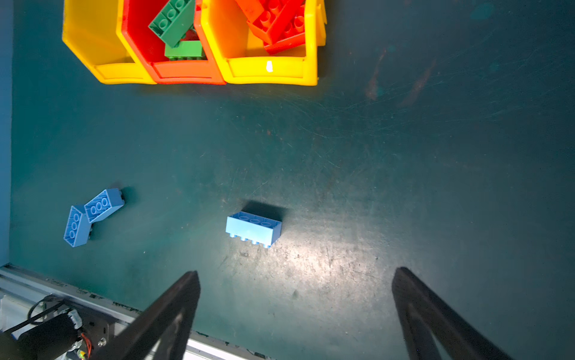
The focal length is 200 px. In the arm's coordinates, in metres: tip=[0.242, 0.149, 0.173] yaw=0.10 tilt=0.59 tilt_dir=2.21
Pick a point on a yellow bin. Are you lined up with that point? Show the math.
Yellow bin: at (92, 18)
Going straight down, the gripper lands at: (327, 216)
Error right in the picture: about -0.336 m
Error up in the picture: about 0.267 m
Picture right, in the arm's axes = (cos(yaw), sin(yaw)) = (cos(0.10), sin(0.10)) = (0.995, 0.100)
Picture up, in the arm's axes = (-sin(yaw), cos(yaw)) = (-0.100, 0.995)
Move = error right * picture right + error up * picture up = -0.336 * (0.995, 0.100) + 0.267 * (-0.100, 0.995) = (-0.361, 0.232) m
New position = tip + move = (0.242, 0.149) + (-0.361, 0.232) = (-0.119, 0.381) m
Length of the move = sqrt((-0.361)^2 + 0.232^2) = 0.429 m
Lined up (within 0.02 m)? 0.429 >= 0.02, so no
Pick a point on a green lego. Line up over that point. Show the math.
Green lego: at (170, 25)
Going straight down, the gripper lands at: (327, 216)
Error right in the picture: about -0.188 m
Error up in the picture: about 0.226 m
Picture right, in the arm's axes = (cos(yaw), sin(yaw)) = (cos(0.10), sin(0.10)) = (0.995, 0.100)
Picture up, in the arm's axes = (-sin(yaw), cos(yaw)) = (-0.100, 0.995)
Move = error right * picture right + error up * picture up = -0.188 * (0.995, 0.100) + 0.226 * (-0.100, 0.995) = (-0.210, 0.206) m
New position = tip + move = (0.242, 0.149) + (-0.210, 0.206) = (0.032, 0.355) m
Length of the move = sqrt((-0.210)^2 + 0.206^2) = 0.294 m
Lined up to begin with (within 0.02 m)? 0.294 >= 0.02, so no
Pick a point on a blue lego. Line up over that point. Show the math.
Blue lego: at (106, 203)
Going straight down, the gripper lands at: (327, 216)
Error right in the picture: about -0.360 m
Error up in the picture: about 0.004 m
Picture right, in the arm's axes = (cos(yaw), sin(yaw)) = (cos(0.10), sin(0.10)) = (0.995, 0.100)
Picture up, in the arm's axes = (-sin(yaw), cos(yaw)) = (-0.100, 0.995)
Move = error right * picture right + error up * picture up = -0.360 * (0.995, 0.100) + 0.004 * (-0.100, 0.995) = (-0.359, -0.032) m
New position = tip + move = (0.242, 0.149) + (-0.359, -0.032) = (-0.117, 0.117) m
Length of the move = sqrt((-0.359)^2 + (-0.032)^2) = 0.360 m
Lined up to begin with (within 0.02 m)? 0.360 >= 0.02, so no
